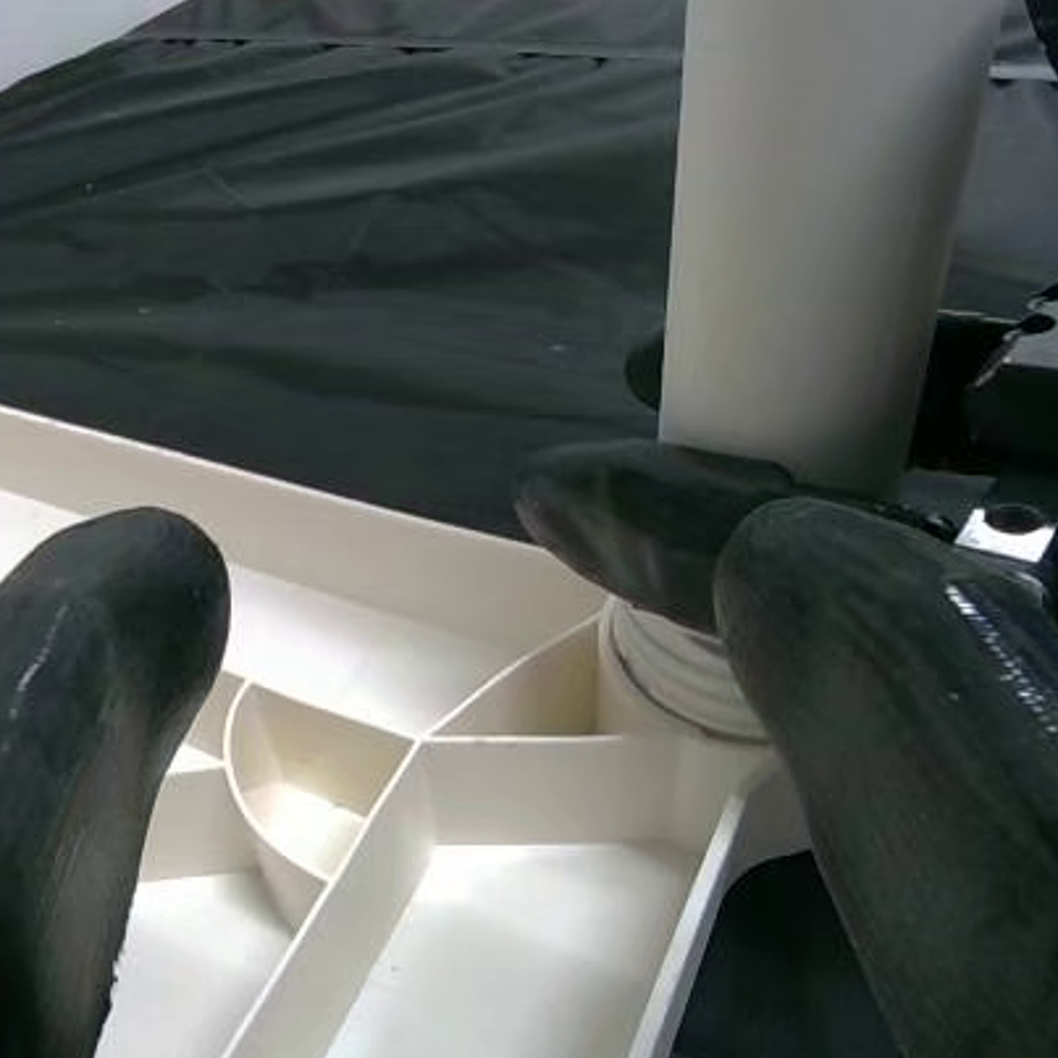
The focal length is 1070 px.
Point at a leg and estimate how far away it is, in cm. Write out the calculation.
Position in the image: (830, 161)
Endpoints: (677, 157), (965, 181)
Span in the image = √((965 - 677)² + (181 - 157)²) = 289 px
True span ≈ 3.4 cm
Distance from the camera = focal length · true span / span in the image = 1070 · 3.4 / 289 = 12.6 cm
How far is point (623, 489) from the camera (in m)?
0.142
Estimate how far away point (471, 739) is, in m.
0.157
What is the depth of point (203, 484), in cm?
21.9
